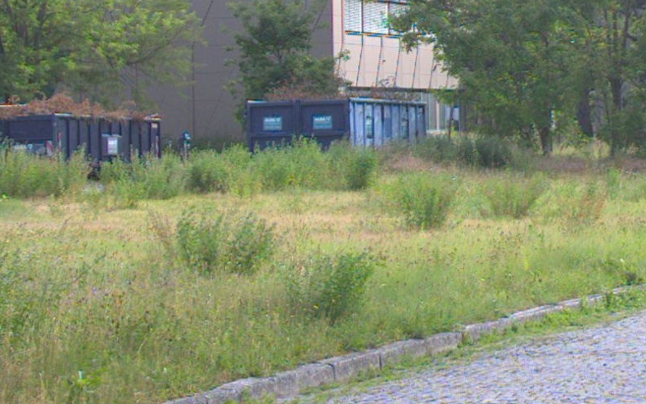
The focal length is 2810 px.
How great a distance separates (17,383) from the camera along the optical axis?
14.6 meters

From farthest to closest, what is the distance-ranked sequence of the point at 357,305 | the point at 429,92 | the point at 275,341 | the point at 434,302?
1. the point at 429,92
2. the point at 434,302
3. the point at 357,305
4. the point at 275,341

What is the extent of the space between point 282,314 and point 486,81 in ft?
169

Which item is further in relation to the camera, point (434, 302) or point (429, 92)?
point (429, 92)

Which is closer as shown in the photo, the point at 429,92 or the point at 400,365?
the point at 400,365

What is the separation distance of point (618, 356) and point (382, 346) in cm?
159

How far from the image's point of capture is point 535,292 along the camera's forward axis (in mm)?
23353

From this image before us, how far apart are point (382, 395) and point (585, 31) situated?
57261 millimetres

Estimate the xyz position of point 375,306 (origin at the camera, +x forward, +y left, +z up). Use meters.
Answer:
(19.43, -0.36, -0.71)

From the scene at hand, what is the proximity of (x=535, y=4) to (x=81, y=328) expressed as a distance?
50114 mm

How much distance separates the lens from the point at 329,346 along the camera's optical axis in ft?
58.4

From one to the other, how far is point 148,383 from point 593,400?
244cm

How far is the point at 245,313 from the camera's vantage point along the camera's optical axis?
61.6 feet

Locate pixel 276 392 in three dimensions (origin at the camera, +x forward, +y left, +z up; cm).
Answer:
(1634, 27, -109)

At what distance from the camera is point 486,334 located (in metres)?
20.5

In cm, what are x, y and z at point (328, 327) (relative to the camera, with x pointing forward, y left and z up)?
(1824, -4, -81)

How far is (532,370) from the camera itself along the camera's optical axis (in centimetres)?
1784

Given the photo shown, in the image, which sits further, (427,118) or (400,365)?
(427,118)

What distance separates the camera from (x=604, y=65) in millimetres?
64995

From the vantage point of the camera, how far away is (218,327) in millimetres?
17958

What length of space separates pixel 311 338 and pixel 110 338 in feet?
7.55

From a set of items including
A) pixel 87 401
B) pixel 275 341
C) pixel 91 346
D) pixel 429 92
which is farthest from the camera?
pixel 429 92

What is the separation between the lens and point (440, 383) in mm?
17250
